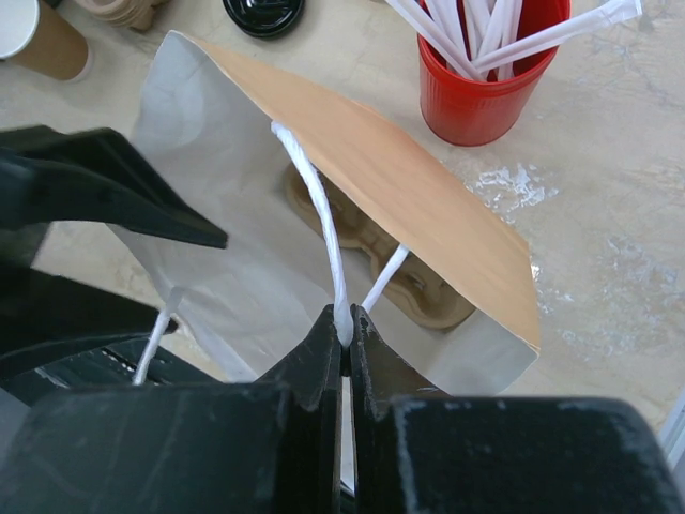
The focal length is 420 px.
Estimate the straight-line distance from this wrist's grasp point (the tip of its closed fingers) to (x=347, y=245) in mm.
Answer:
272

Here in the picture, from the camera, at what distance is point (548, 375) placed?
424 millimetres

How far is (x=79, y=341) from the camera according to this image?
192 millimetres

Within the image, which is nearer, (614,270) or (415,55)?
(614,270)

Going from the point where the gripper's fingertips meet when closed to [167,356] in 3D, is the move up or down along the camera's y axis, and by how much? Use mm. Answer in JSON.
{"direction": "down", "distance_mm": 93}

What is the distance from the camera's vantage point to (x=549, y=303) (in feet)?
1.39

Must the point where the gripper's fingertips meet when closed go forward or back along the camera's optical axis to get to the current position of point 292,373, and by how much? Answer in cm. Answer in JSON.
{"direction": "back", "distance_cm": 6.4}

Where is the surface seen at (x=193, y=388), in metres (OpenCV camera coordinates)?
(-0.013, 0.010, 0.034)

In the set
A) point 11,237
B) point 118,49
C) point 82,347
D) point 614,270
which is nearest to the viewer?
point 11,237

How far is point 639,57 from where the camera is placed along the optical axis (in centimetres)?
41.6

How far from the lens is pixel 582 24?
0.25m

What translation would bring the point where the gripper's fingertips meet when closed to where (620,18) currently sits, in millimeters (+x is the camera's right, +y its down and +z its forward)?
(153, -155, 84)

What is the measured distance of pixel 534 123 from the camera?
17.02 inches

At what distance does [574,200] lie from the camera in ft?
1.39

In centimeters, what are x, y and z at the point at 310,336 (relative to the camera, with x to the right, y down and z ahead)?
(-1.0, 1.9, 11.0)

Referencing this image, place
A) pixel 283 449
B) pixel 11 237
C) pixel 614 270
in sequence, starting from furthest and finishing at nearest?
pixel 614 270, pixel 11 237, pixel 283 449

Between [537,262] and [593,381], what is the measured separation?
0.13 metres

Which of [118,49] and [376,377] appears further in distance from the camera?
[118,49]

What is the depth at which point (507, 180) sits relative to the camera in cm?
43.6

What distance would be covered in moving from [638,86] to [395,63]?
9.69 inches

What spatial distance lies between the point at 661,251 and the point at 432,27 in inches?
12.28

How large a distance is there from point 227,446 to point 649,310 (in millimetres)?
485

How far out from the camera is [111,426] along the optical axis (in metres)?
0.03

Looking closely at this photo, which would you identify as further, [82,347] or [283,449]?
[82,347]

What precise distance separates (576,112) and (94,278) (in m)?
0.58

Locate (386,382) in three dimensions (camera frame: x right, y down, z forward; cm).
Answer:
(0.7, 2.2, 7.9)

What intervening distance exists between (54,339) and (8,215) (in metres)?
0.08
